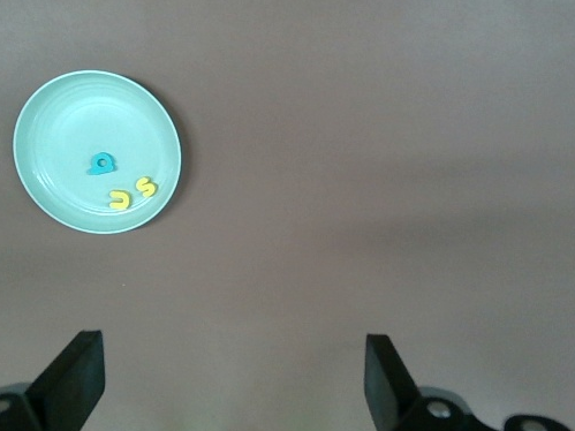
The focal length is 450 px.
The blue plate @ (89, 116) appears at a camera distance of 54.0 cm.
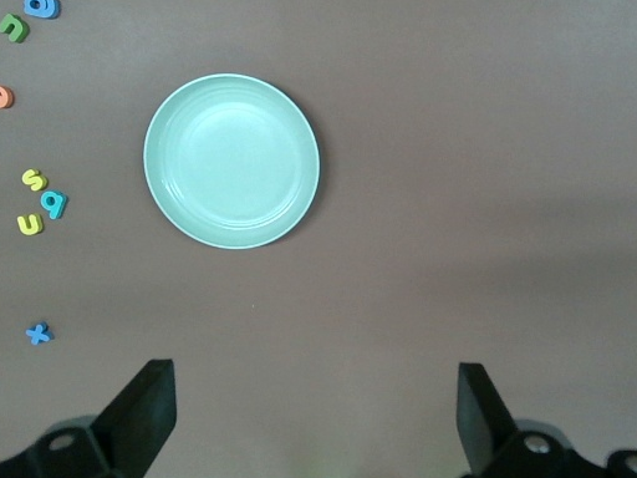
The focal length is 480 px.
The blue plate @ (232, 153) appears at a camera distance of 55.9 cm.
